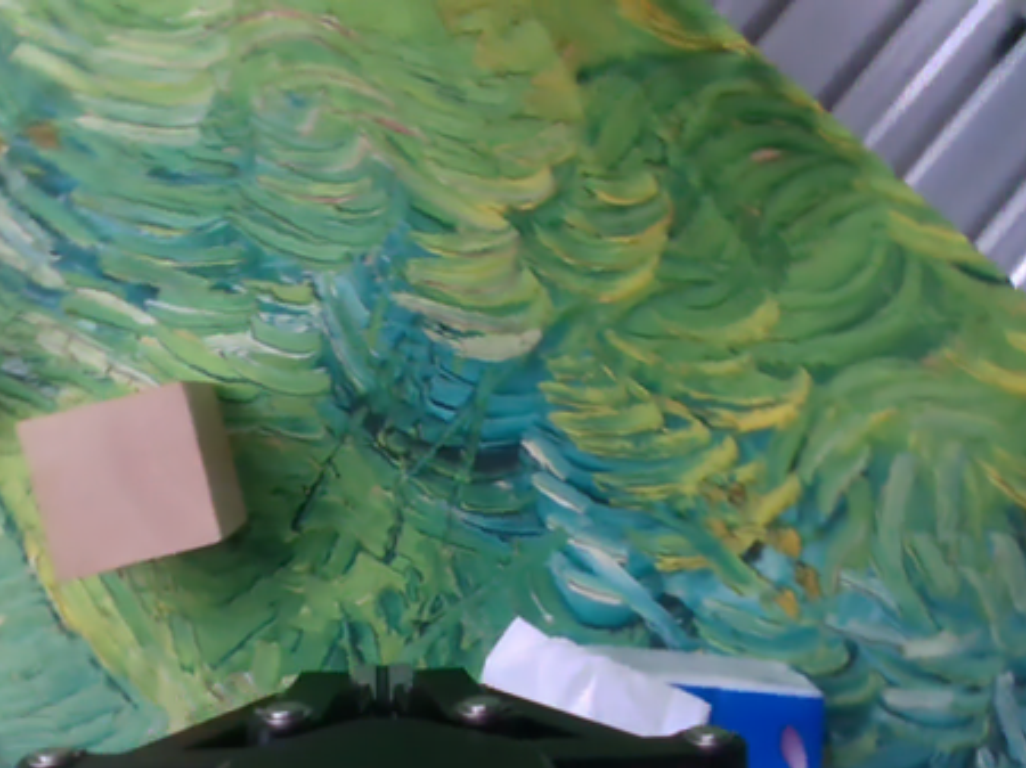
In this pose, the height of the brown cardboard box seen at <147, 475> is 60mm.
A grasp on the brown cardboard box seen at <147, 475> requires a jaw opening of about 70mm.
